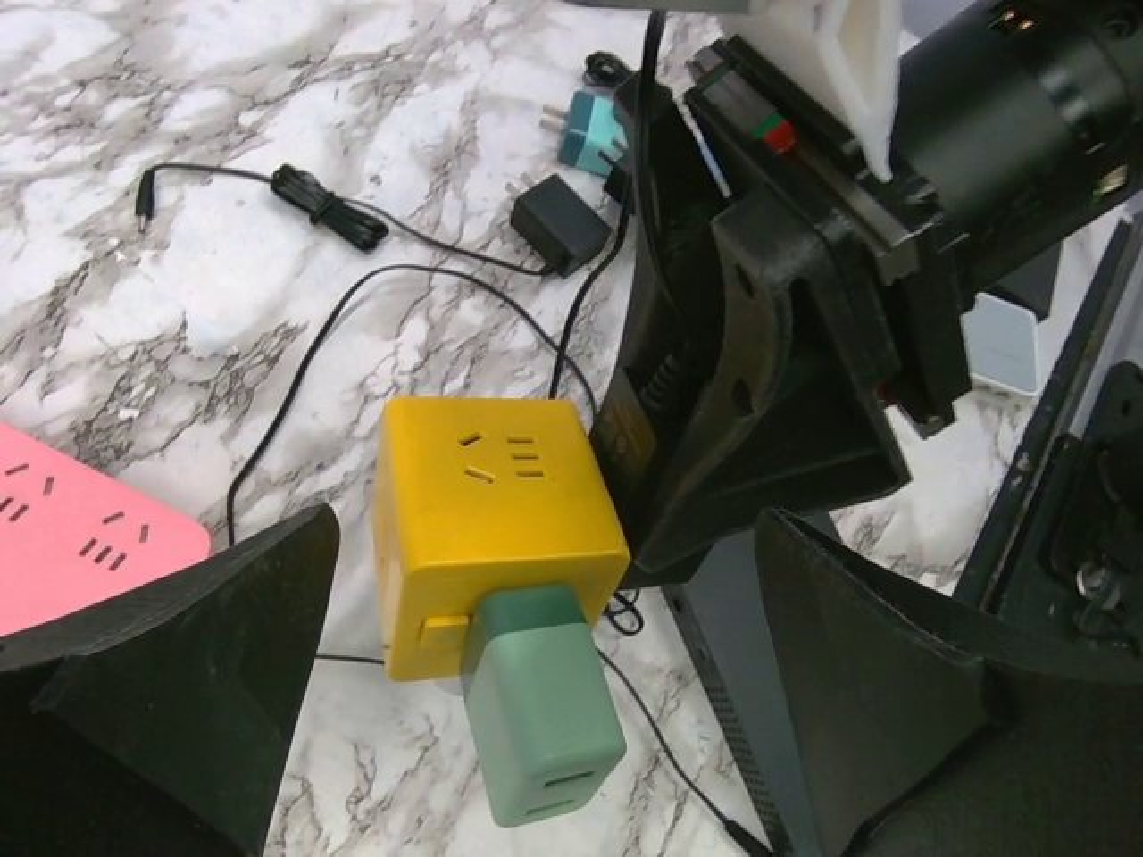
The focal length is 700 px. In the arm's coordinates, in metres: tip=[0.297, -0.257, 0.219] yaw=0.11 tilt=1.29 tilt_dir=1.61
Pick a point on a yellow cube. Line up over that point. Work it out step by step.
Yellow cube: pixel (493, 500)
Where the gripper would land: (525, 553)
Gap right in the picture ≈ -0.007 m
Gap up in the picture ≈ 0.015 m
Picture right, in the arm's axes = (cos(yaw), sin(yaw)) = (cos(0.11), sin(0.11)) = (0.994, 0.110)
Picture up, in the arm's axes = (-sin(yaw), cos(yaw)) = (-0.110, 0.994)
Move = gap right * picture right + gap up * picture up = -0.007 * (0.994, 0.110) + 0.015 * (-0.110, 0.994) = (-0.009, 0.014) m
New position = tip + move = (0.297, -0.257) + (-0.009, 0.014) = (0.288, -0.243) m
Length of the move = sqrt((-0.009)^2 + 0.014^2) = 0.017 m
Lined up to begin with (within 0.02 m)? 0.017 < 0.02, so yes
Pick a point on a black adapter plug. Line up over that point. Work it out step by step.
Black adapter plug: pixel (554, 218)
Where the gripper would land: (525, 553)
Gap right in the picture ≈ 0.035 m
Gap up in the picture ≈ 0.231 m
Picture right, in the arm's axes = (cos(yaw), sin(yaw)) = (cos(0.11), sin(0.11)) = (0.994, 0.110)
Picture up, in the arm's axes = (-sin(yaw), cos(yaw)) = (-0.110, 0.994)
Move = gap right * picture right + gap up * picture up = 0.035 * (0.994, 0.110) + 0.231 * (-0.110, 0.994) = (0.009, 0.233) m
New position = tip + move = (0.297, -0.257) + (0.009, 0.233) = (0.306, -0.024) m
Length of the move = sqrt(0.009^2 + 0.233^2) = 0.233 m
Lined up to begin with (within 0.02 m)? 0.233 >= 0.02, so no
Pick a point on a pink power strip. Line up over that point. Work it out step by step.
Pink power strip: pixel (84, 540)
Where the gripper would land: (525, 553)
Gap right in the picture ≈ -0.153 m
Gap up in the picture ≈ 0.030 m
Picture right, in the arm's axes = (cos(yaw), sin(yaw)) = (cos(0.11), sin(0.11)) = (0.994, 0.110)
Picture up, in the arm's axes = (-sin(yaw), cos(yaw)) = (-0.110, 0.994)
Move = gap right * picture right + gap up * picture up = -0.153 * (0.994, 0.110) + 0.030 * (-0.110, 0.994) = (-0.155, 0.013) m
New position = tip + move = (0.297, -0.257) + (-0.155, 0.013) = (0.142, -0.244) m
Length of the move = sqrt((-0.155)^2 + 0.013^2) = 0.156 m
Lined up to begin with (within 0.02 m)? 0.156 >= 0.02, so no
